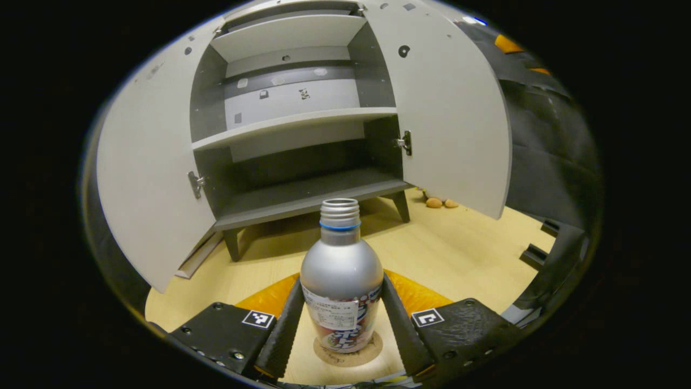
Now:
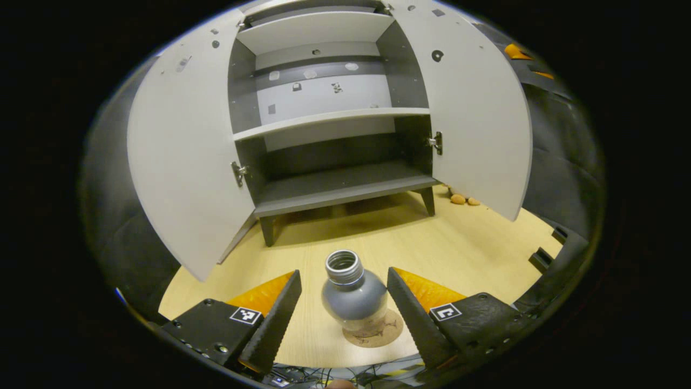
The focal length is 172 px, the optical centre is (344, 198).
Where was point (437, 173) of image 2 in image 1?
[408, 176]
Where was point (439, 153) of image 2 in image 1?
[409, 154]
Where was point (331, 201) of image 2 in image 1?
[298, 211]
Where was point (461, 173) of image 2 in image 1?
[434, 173]
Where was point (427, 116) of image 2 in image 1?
[395, 116]
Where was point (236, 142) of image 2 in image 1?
[195, 152]
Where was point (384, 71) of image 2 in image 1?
[354, 75]
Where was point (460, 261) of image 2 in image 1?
[442, 268]
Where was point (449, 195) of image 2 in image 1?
[424, 200]
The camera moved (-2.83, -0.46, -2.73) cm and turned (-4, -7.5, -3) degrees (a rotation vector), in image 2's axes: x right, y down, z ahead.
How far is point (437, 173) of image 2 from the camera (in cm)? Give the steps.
Same point in image 1: (408, 176)
Lens distortion: too large to triangulate
Estimated depth: about 34.7 cm
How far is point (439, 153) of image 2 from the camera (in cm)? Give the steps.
Same point in image 1: (409, 154)
Lens distortion: too large to triangulate
Estimated depth: about 31.7 cm
